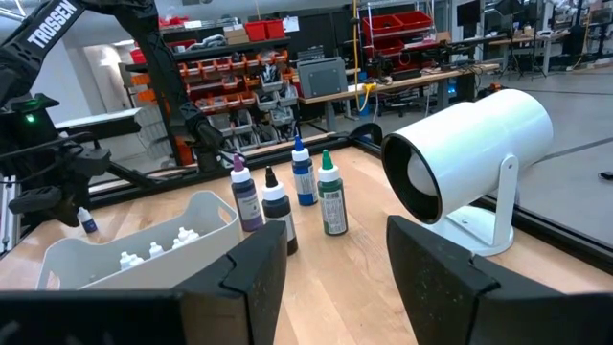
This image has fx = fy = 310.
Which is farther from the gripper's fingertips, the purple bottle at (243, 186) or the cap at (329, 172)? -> The purple bottle.
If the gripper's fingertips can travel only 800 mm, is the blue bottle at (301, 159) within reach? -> Yes.
